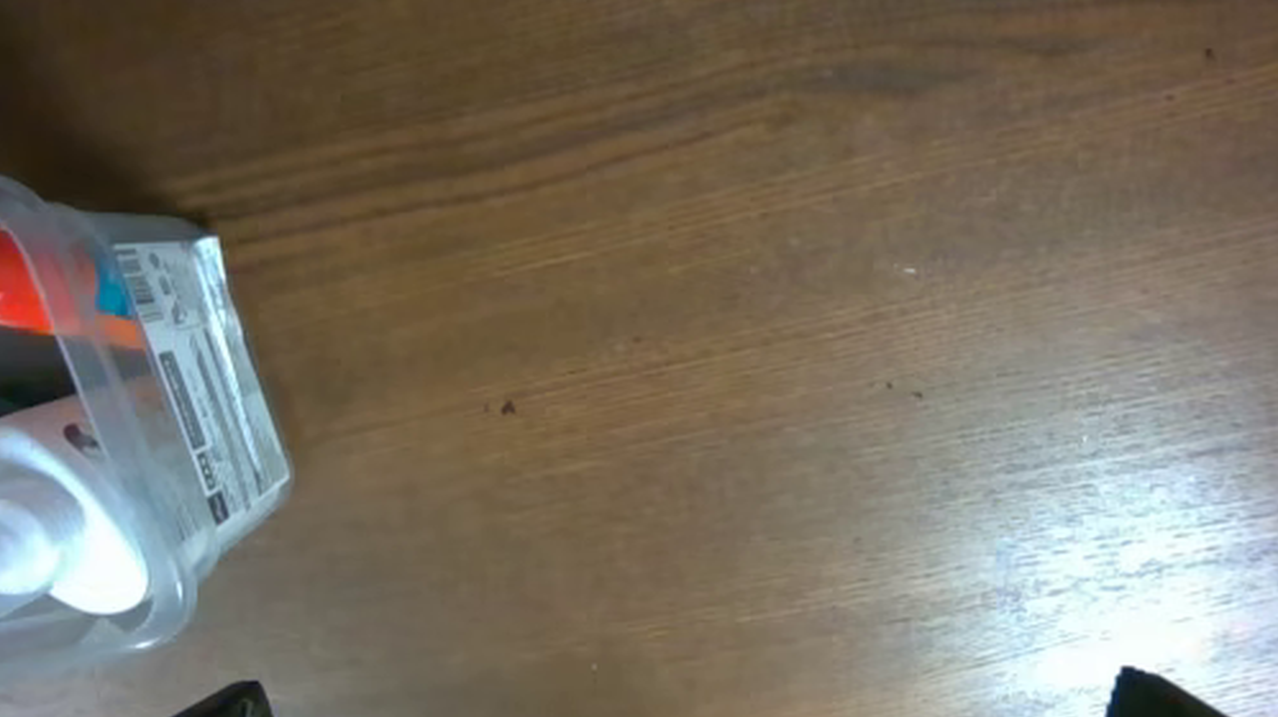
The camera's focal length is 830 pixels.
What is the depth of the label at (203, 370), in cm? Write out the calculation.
Real size ≈ 9.1 cm
Opposite edges: (164, 243), (247, 510)
Apparent size = √((247 − 164)² + (510 − 243)²) = 280 px
Depth = focal length × real size ÷ apparent size = 830 × 9.1 ÷ 280 = 27.0 cm
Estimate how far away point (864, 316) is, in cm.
30.1
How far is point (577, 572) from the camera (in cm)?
33.0
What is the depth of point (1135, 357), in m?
0.30
